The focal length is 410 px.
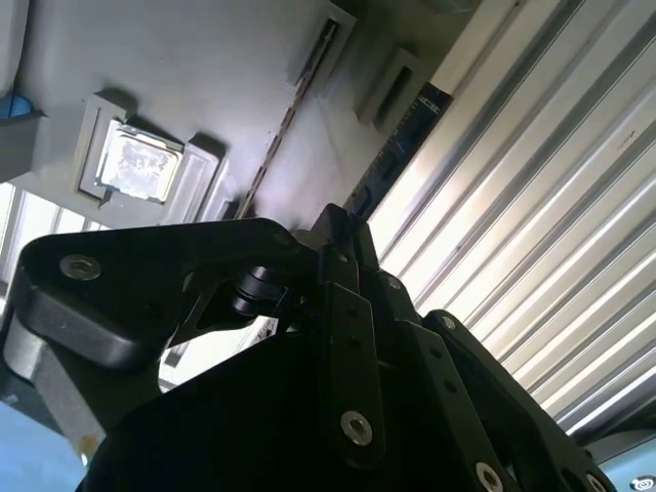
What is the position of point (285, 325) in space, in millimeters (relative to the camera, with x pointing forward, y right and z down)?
(107, -11, 21)

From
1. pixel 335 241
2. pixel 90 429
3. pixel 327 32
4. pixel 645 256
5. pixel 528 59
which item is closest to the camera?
pixel 90 429

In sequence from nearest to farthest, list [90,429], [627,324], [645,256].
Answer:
[90,429]
[645,256]
[627,324]

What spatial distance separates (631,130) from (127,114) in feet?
0.827

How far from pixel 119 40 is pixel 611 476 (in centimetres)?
39.8

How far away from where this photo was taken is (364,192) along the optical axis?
0.149 m

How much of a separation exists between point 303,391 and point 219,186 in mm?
160

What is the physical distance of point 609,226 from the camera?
23.3 cm

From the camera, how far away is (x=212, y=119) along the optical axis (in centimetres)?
19.9

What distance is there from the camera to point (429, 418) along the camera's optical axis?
7.3cm

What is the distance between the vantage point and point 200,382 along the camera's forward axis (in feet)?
0.224

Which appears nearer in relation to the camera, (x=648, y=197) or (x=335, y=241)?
(x=335, y=241)

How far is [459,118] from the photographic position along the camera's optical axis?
20.5cm

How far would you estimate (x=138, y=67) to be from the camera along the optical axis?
0.188 metres

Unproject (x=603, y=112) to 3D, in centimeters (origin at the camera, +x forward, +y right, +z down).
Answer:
(20.3, 14.0, -6.7)

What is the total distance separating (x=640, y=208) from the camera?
0.228 meters

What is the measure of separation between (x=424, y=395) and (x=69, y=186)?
21.3 cm

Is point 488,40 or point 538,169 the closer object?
point 488,40

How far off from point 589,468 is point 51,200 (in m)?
0.256

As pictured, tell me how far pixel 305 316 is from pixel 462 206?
159mm

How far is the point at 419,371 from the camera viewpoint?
83 mm

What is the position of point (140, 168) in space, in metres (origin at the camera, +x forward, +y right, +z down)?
(0.202, -0.093, -0.039)

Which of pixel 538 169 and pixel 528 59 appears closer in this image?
pixel 528 59
